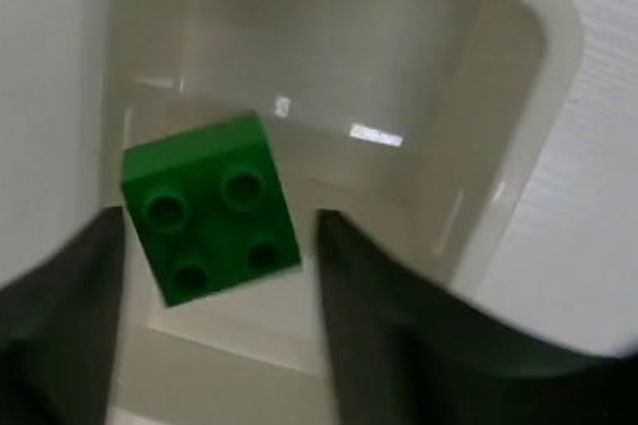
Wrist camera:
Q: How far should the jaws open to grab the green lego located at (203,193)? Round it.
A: Something like 3 cm.
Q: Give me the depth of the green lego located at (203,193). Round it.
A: That's 14 cm.
